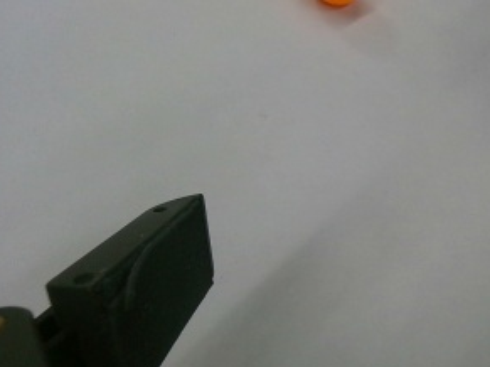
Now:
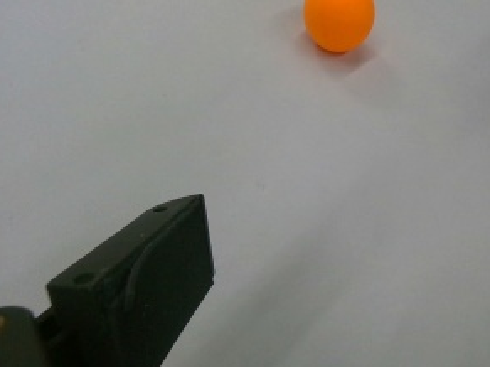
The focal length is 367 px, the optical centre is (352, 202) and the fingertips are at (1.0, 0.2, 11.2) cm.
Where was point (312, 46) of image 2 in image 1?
[314, 1]
